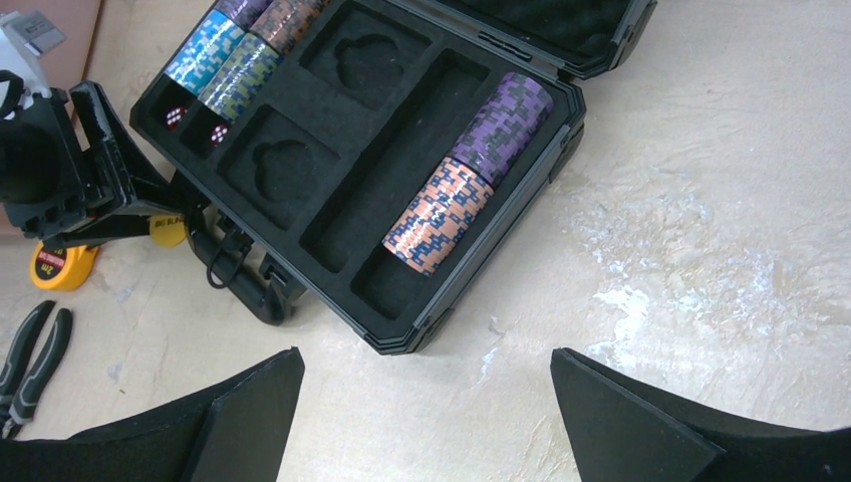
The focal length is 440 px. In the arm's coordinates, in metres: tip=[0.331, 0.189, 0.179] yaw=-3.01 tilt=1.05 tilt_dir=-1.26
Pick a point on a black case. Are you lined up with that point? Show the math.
Black case: at (376, 115)
Spot straight below the gripper: (498, 363)
Gap right in the picture ≈ -0.069 m
Gap up in the picture ≈ 0.170 m
Picture right, in the arm's axes = (cos(yaw), sin(yaw)) = (cos(-3.01), sin(-3.01)) = (-0.991, -0.131)
Picture up, in the arm's axes = (-sin(yaw), cos(yaw)) = (0.131, -0.991)
Move = gap right · picture right + gap up · picture up = -0.069 · (-0.991, -0.131) + 0.170 · (0.131, -0.991) = (0.091, -0.159) m
Target = tip + move = (0.331, 0.189) + (0.091, -0.159) = (0.422, 0.030) m
Distance to move = √(0.091² + (-0.159)²) = 0.183 m
Lined up (within 0.02 m)? 0.183 ≥ 0.02, so no
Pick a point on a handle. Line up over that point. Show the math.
Handle: at (39, 374)
Spot straight below the gripper: (498, 363)
Gap right in the picture ≈ -0.421 m
Gap up in the picture ≈ -0.006 m
Picture right, in the arm's axes = (cos(yaw), sin(yaw)) = (cos(-3.01), sin(-3.01)) = (-0.991, -0.131)
Picture up, in the arm's axes = (-sin(yaw), cos(yaw)) = (0.131, -0.991)
Move = gap right · picture right + gap up · picture up = -0.421 · (-0.991, -0.131) + (-0.006) · (0.131, -0.991) = (0.416, 0.061) m
Target = tip + move = (0.331, 0.189) + (0.416, 0.061) = (0.747, 0.250) m
Distance to move = √(0.416² + 0.061²) = 0.420 m
Lined up before the move (within 0.02 m)? 0.420 ≥ 0.02, so no
